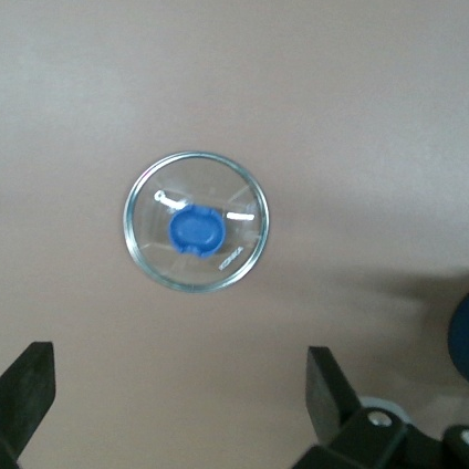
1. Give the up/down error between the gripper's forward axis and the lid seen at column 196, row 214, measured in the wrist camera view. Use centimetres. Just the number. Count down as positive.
-2.9
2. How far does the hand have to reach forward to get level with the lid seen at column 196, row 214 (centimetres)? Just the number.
30.8
